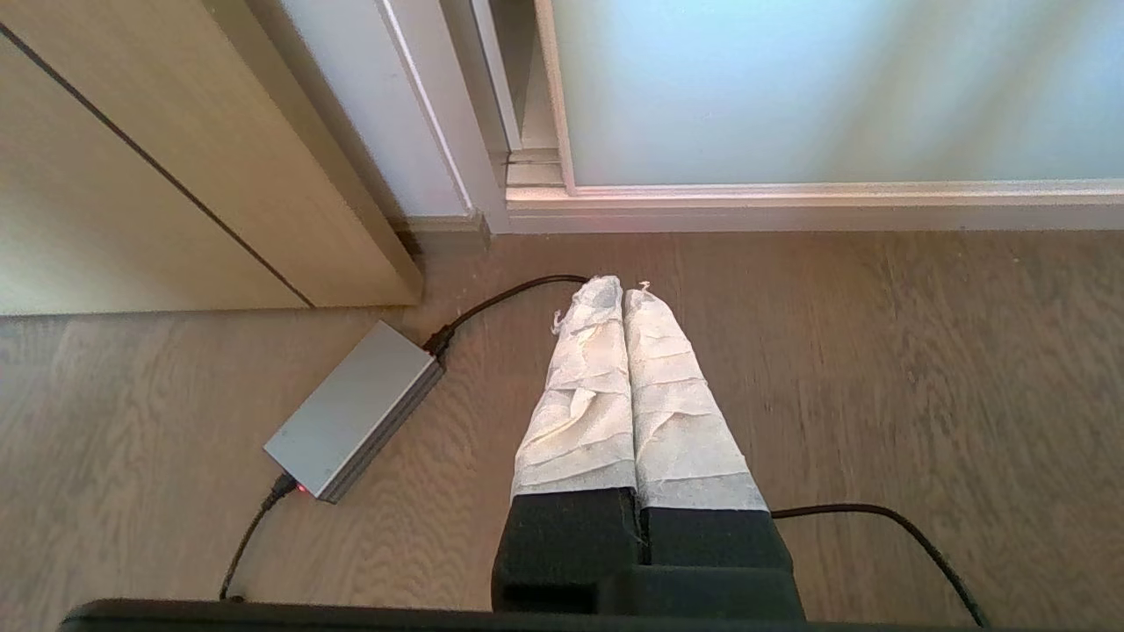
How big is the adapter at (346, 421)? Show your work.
Real span ≈ 20.5 cm
Endpoints: (295, 478), (416, 346)
Span in the image = √((416 - 295)² + (478 - 346)²) = 179 px
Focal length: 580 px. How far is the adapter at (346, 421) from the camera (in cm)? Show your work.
Distance from the camera = focal length × real span / span in the image = 580 × 20.5 / 179 = 66.4 cm
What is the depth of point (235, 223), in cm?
60.3
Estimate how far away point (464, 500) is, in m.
0.69
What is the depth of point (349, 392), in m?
0.70
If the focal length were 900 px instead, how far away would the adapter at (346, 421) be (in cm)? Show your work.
Distance from the camera = focal length × real span / span in the image = 900 × 20.5 / 179 = 103.1 cm
